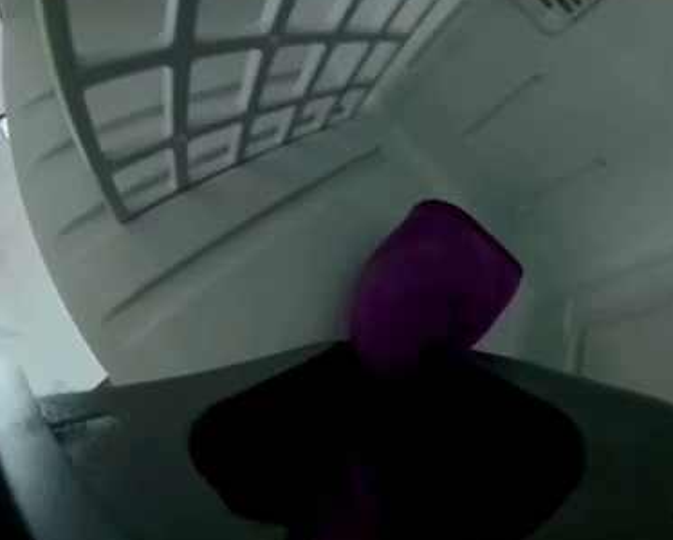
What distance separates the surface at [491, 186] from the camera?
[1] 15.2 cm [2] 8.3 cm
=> 1
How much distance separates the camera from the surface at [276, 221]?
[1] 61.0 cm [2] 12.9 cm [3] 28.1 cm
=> 2
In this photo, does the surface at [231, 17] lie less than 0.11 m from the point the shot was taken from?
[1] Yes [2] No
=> 2
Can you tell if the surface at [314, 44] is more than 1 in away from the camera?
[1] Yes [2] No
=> 1
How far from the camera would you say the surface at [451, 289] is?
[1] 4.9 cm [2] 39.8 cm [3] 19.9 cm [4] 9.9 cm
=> 4
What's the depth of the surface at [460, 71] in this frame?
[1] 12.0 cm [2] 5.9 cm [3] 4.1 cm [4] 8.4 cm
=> 1
